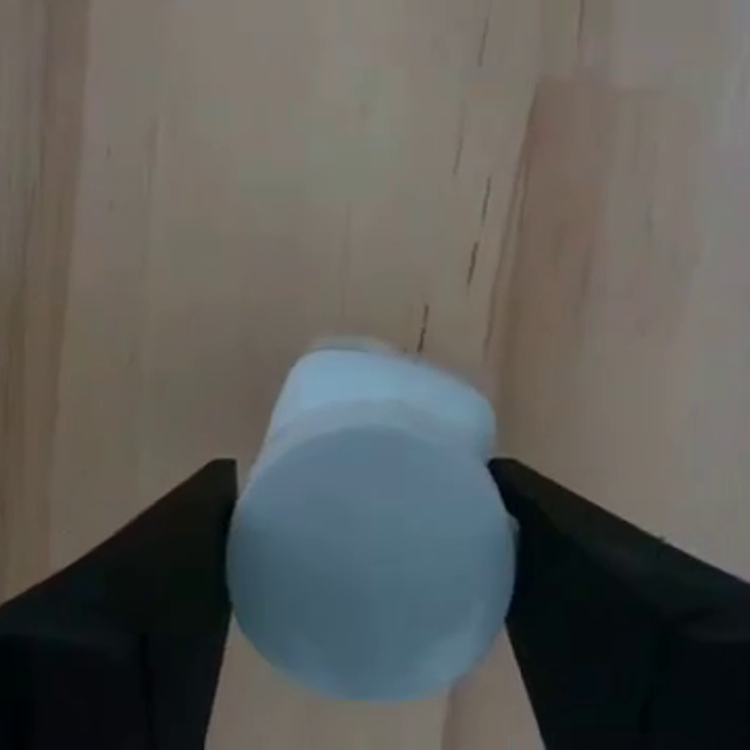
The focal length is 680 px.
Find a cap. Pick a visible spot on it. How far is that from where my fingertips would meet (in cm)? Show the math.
Where the fingertips would meet: pixel (371, 499), depth: about 11.0 cm
Cap: pixel (284, 544), depth: about 8.7 cm
Forward = object depth - fingertip depth = 8.7 - 11.0 = -2.3 cm
Right of the fingertips: about -1.3 cm
Down from the fingertips: about 0.2 cm
Distance = sqrt(forward^2 + right^2 + down^2) = sqrt((-2.3)^2 + (-1.3)^2 + 0.2^2) = 2.6 cm
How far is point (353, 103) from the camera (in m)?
0.167
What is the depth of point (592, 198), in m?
0.169
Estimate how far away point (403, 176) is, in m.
0.169
